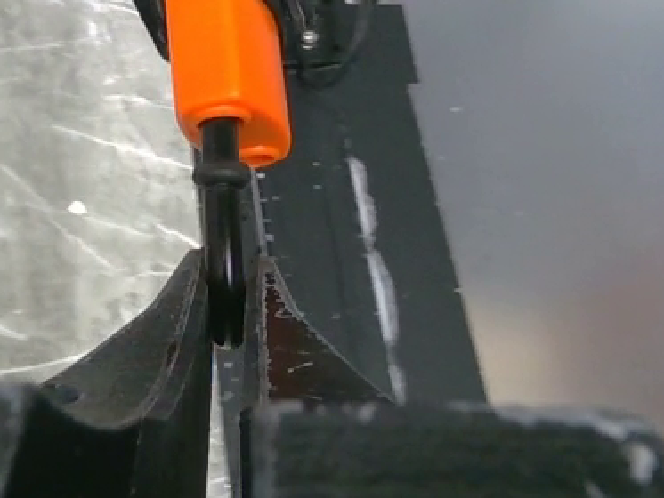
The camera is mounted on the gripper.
farther from viewpoint the spot at (x=159, y=413) vs the spot at (x=61, y=93) = The spot at (x=61, y=93)
the spot at (x=198, y=351) / the spot at (x=529, y=112) distance = 45.0 cm
distance camera to the spot at (x=390, y=72) = 48.2 cm
nearer item, the spot at (x=198, y=351) vs the spot at (x=529, y=112) = The spot at (x=198, y=351)
the spot at (x=315, y=187) depth value = 44.4 cm
distance camera to the spot at (x=410, y=146) = 46.7 cm
range the spot at (x=315, y=187) to the spot at (x=410, y=146) = 7.2 cm
